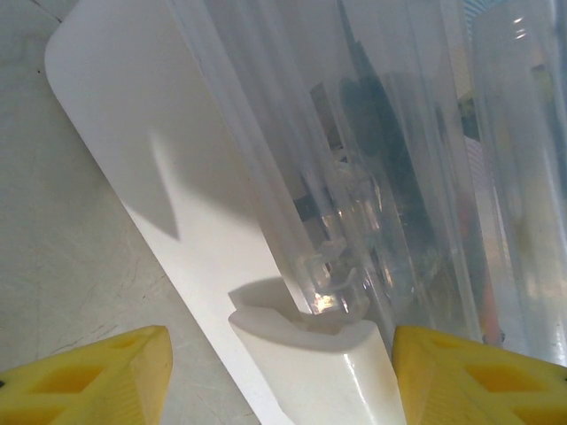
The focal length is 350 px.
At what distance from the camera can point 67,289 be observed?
107 mm

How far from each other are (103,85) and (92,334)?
0.077 metres

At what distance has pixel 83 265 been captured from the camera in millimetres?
112

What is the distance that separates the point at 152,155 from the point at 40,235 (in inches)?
1.68

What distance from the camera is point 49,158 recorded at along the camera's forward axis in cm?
10.8

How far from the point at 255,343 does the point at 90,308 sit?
0.185 feet

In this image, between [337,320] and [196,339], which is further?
[196,339]

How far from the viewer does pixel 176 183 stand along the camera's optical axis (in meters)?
0.099

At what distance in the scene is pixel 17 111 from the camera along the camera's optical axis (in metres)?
0.103

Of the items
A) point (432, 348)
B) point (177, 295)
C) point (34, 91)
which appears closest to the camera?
point (432, 348)

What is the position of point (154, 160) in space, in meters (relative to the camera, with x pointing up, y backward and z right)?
(0.015, -0.099, -0.035)

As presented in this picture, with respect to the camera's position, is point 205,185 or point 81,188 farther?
point 81,188

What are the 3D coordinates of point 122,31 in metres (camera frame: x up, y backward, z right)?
(0.044, -0.083, -0.038)

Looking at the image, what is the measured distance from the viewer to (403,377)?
0.282ft

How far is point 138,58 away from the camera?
0.084m

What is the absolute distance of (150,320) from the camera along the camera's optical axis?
0.420 feet

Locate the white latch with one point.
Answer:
(310, 355)

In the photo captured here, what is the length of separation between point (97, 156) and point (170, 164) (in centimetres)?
3.7
